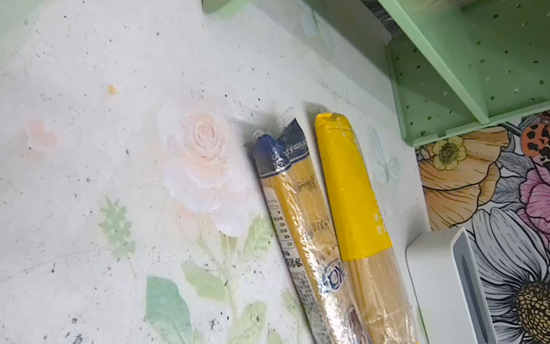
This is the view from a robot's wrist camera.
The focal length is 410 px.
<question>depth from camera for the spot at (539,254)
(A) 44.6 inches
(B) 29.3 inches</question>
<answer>B</answer>
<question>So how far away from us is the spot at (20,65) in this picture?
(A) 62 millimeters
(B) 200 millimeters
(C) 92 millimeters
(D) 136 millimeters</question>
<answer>B</answer>
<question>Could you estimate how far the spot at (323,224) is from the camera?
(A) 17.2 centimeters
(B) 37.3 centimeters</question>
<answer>B</answer>
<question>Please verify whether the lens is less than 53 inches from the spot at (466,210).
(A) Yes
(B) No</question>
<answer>A</answer>
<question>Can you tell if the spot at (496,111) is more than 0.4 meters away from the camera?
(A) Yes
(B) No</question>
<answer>A</answer>
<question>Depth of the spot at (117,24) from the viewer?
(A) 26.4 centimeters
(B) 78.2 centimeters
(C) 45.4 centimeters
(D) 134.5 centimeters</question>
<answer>A</answer>
